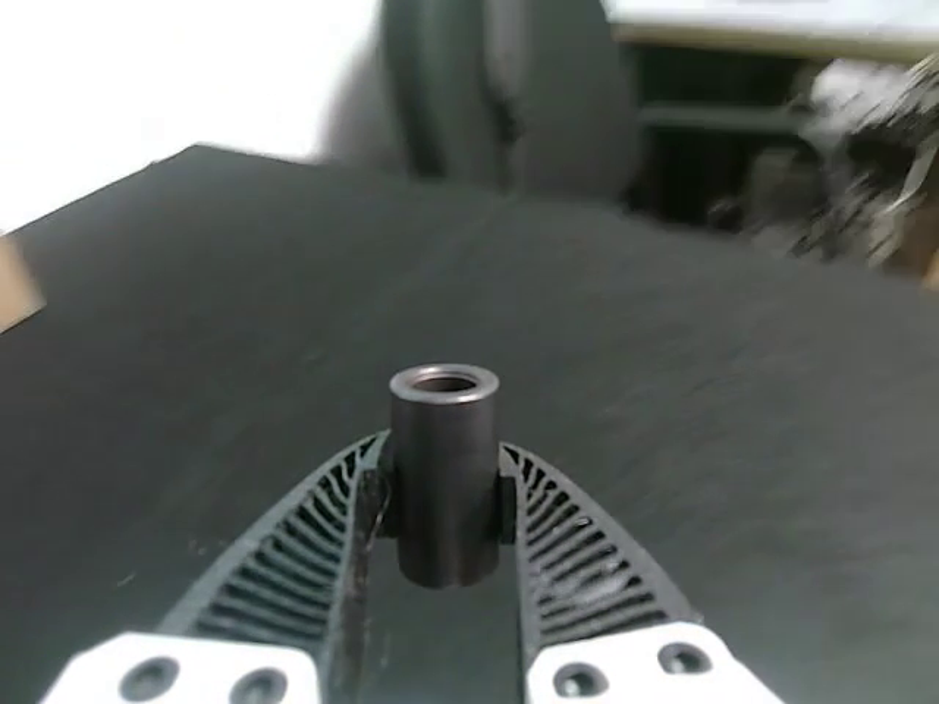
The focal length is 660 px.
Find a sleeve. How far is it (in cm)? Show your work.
Position in the image: (442, 440)
Opposite edges: (442, 364), (442, 587)
Size in pixels = 587 - 364 = 223 px
Actual size ≈ 4.1 cm
Depth = focal length × actual size / size in pixels = 660 × 4.1 / 223 = 12.1 cm
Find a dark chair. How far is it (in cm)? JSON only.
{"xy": [499, 88], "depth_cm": 74.1}
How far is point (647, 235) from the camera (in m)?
0.426
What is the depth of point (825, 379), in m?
0.316
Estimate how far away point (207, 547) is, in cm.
26.2
